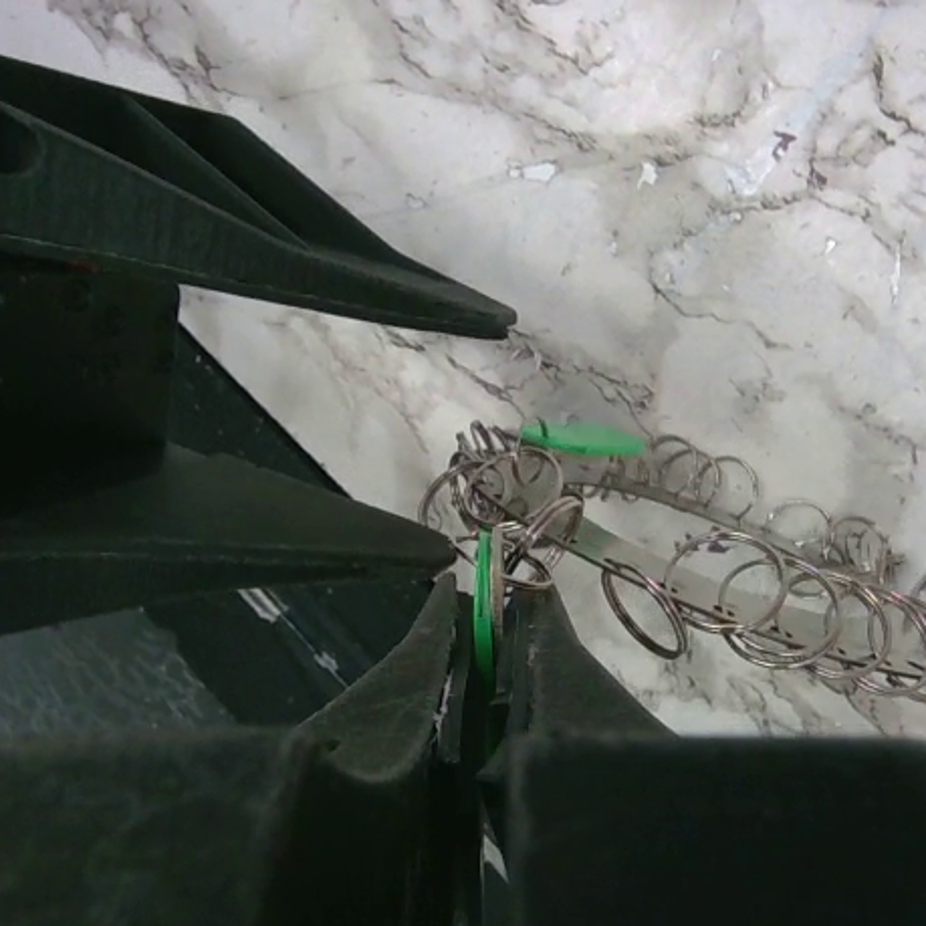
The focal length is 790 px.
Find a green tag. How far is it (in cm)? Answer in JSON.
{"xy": [569, 438], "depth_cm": 28.3}
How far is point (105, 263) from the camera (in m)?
0.116
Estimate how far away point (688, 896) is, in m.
0.029
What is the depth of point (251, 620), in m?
0.366
